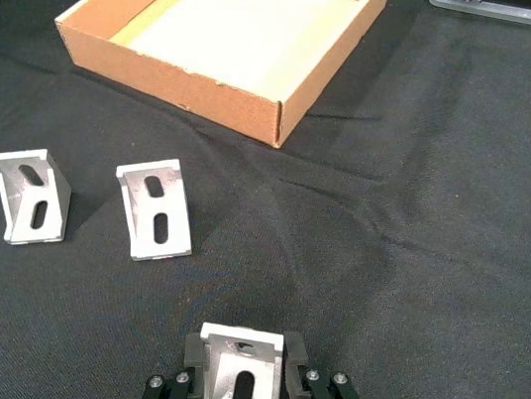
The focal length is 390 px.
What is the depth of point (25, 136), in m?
0.292
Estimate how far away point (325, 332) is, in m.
0.202
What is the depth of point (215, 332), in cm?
15.6
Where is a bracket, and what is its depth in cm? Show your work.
Pixel: (35, 192)
Endpoints: (27, 151), (35, 241)
Apparent size = sqrt((35 - 27)^2 + (241 - 151)^2) = 90 px
Physical size ≈ 5.4 cm
Distance from the camera = focal length * physical size / apparent size = 390 * 5.4 / 90 = 23.4 cm
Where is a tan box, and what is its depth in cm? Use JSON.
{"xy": [240, 52], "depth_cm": 32.6}
